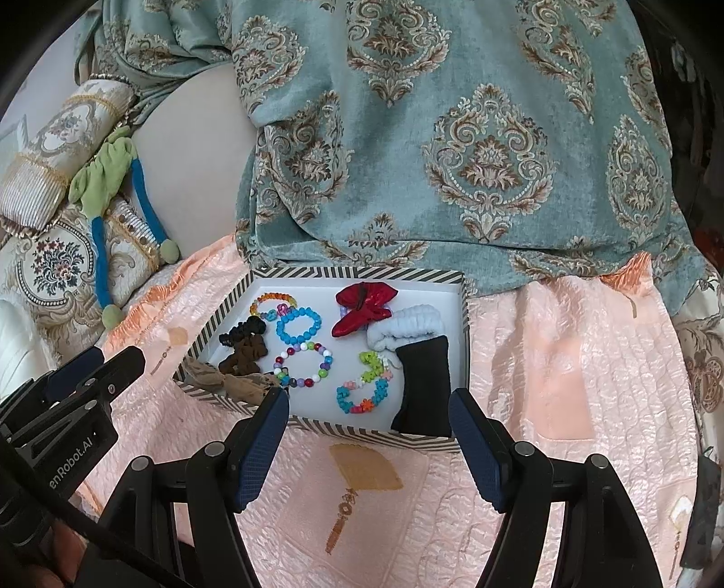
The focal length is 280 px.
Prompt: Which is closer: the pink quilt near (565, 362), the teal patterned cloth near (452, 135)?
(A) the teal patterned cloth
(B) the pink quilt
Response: (B) the pink quilt

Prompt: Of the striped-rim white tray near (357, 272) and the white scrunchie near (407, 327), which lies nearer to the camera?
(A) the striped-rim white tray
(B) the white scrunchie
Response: (B) the white scrunchie

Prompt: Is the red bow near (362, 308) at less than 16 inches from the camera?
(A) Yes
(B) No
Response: (A) Yes

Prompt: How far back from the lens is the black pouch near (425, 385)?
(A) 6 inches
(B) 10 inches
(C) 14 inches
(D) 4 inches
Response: (B) 10 inches

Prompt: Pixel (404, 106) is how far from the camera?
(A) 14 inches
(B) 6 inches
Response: (A) 14 inches

